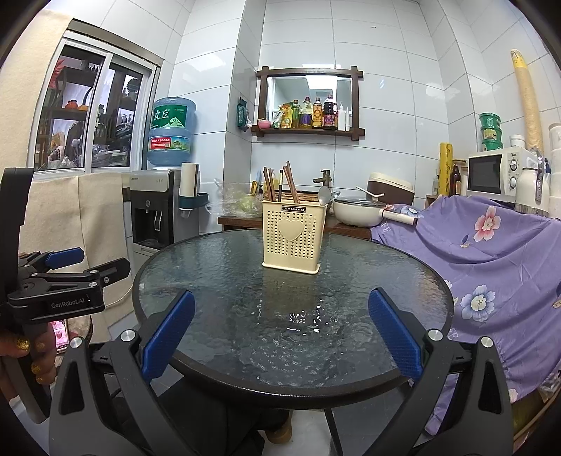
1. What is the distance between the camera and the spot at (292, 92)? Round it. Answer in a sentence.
The spot at (292, 92) sits 54 in from the camera.
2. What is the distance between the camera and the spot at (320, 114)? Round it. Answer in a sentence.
The spot at (320, 114) sits 50 in from the camera.
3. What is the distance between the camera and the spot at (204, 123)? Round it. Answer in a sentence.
The spot at (204, 123) sits 44 in from the camera.
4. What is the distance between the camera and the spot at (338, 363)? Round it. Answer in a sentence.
The spot at (338, 363) sits 9 in from the camera.
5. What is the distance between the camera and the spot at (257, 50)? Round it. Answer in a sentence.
The spot at (257, 50) sits 50 in from the camera.
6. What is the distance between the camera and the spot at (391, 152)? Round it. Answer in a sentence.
The spot at (391, 152) sits 50 in from the camera.
